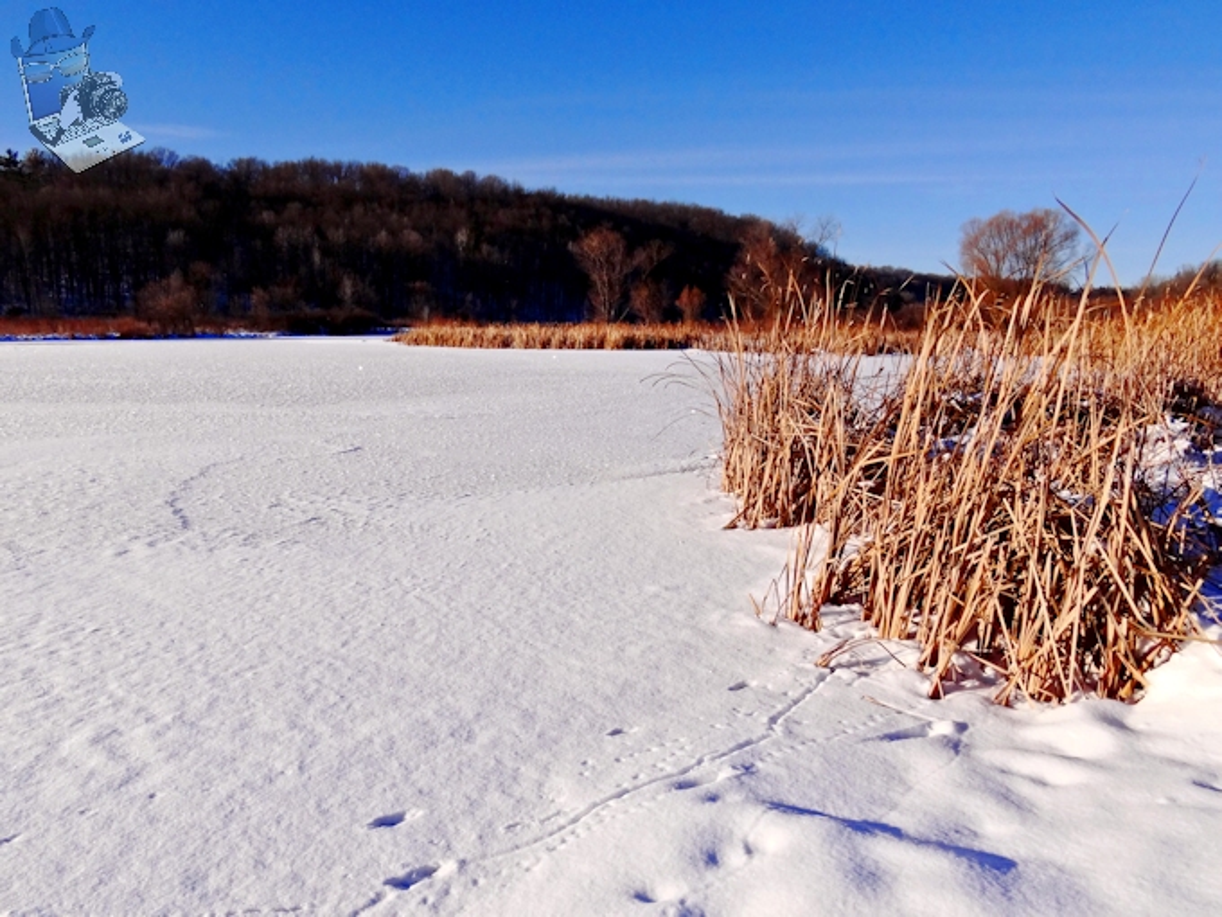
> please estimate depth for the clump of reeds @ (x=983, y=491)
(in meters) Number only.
4.31
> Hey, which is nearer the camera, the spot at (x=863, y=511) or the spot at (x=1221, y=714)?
spot at (x=1221, y=714)
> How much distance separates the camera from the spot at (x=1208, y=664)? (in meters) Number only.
3.71
